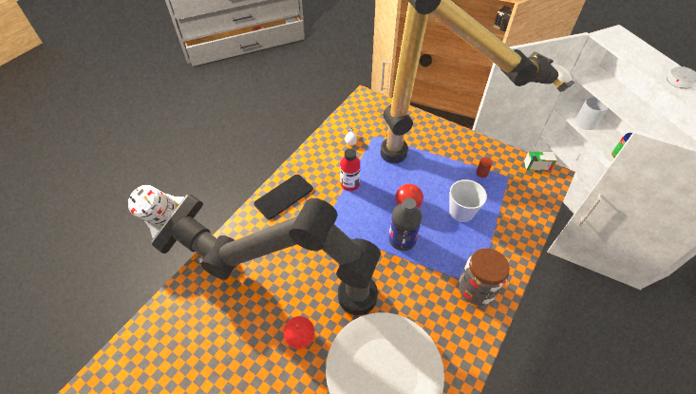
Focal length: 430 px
For the jar at pixel (151, 204) and the point at (433, 203), whose distance to the camera is larger? -> the point at (433, 203)
For the point at (502, 282) and the point at (379, 234), whose distance to the camera is larger? -> the point at (379, 234)
For the point at (350, 347) and the point at (100, 142), whose distance to the camera is larger? -> the point at (100, 142)
What's the camera's distance to the bottle at pixel (404, 225)? [millimetres] -> 962 millimeters
I want to know how far the point at (343, 271) is from the camera. [millimetres] -> 815 millimeters
In this photo, does the point at (365, 379) lie less than 400 millimeters from the point the shot was taken from? -> nope
